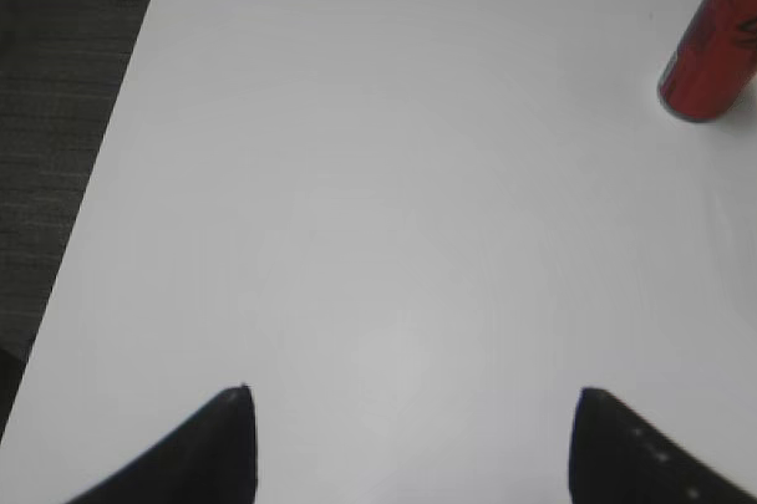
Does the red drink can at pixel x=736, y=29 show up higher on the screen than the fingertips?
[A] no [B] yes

[B] yes

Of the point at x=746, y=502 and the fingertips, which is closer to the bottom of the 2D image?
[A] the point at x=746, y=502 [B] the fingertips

[A] the point at x=746, y=502

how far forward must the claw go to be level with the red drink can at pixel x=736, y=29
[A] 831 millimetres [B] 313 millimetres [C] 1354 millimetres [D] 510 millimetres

[B] 313 millimetres

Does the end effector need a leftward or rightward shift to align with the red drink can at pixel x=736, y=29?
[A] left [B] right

[B] right

